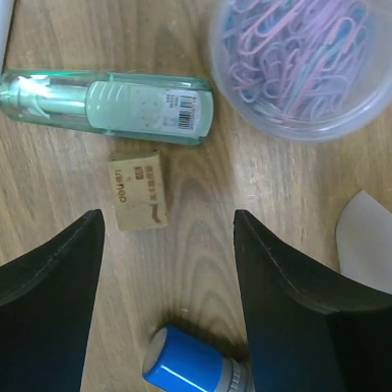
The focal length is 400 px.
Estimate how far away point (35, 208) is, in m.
0.18
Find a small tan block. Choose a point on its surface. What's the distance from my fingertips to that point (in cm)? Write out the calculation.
Where the fingertips would meet: pixel (167, 219), depth ~ 14.9 cm
Small tan block: pixel (136, 190), depth ~ 16.7 cm
Ahead = object depth - fingertip depth = 16.7 - 14.9 = 1.8 cm
Right of the fingertips ~ -1.4 cm
Down from the fingertips ~ -1.0 cm
Straight-line distance = sqrt(ahead**2 + right**2 + down**2) = sqrt(1.8**2 + (-1.4)**2 + (-1.0)**2) = 2.5 cm
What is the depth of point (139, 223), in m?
0.17
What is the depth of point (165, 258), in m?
0.19
